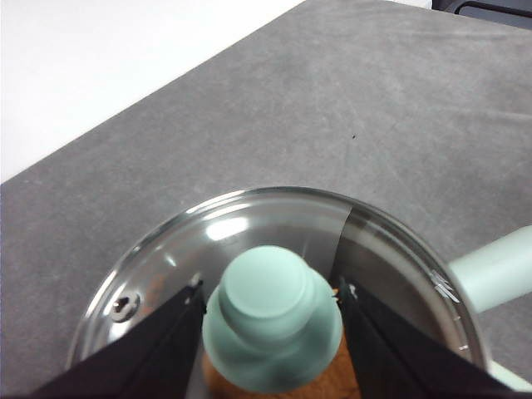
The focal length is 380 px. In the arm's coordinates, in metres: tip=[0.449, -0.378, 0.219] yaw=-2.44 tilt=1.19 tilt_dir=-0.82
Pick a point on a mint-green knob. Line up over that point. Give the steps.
Mint-green knob: pixel (272, 322)
Going straight down, the gripper lands at: (275, 290)
Error right in the picture: about -0.001 m
Error up in the picture: about -0.014 m
Picture right, in the arm's axes = (cos(yaw), sin(yaw)) = (cos(-2.44), sin(-2.44)) = (-0.764, -0.645)
Picture up, in the arm's axes = (-sin(yaw), cos(yaw)) = (0.645, -0.764)
Move = error right * picture right + error up * picture up = -0.001 * (-0.764, -0.645) + (-0.014) * (0.645, -0.764) = (-0.008, 0.011) m
New position = tip + move = (0.449, -0.378) + (-0.008, 0.011) = (0.441, -0.367) m
Distance to move = sqrt((-0.008)^2 + 0.011^2) = 0.014 m
Lined up to begin with (within 0.02 m)? 0.014 < 0.02, so yes
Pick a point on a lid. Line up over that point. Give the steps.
Lid: pixel (342, 236)
Going straight down, the gripper lands at: (275, 290)
Error right in the picture: about 0.029 m
Error up in the picture: about 0.059 m
Picture right, in the arm's axes = (cos(yaw), sin(yaw)) = (cos(-2.44), sin(-2.44)) = (-0.764, -0.645)
Picture up, in the arm's axes = (-sin(yaw), cos(yaw)) = (0.645, -0.764)
Move = error right * picture right + error up * picture up = 0.029 * (-0.764, -0.645) + 0.059 * (0.645, -0.764) = (0.016, -0.064) m
New position = tip + move = (0.449, -0.378) + (0.016, -0.064) = (0.465, -0.442) m
Distance to move = sqrt(0.016^2 + (-0.064)^2) = 0.066 m
Lined up to begin with (within 0.02 m)? 0.066 >= 0.02, so no
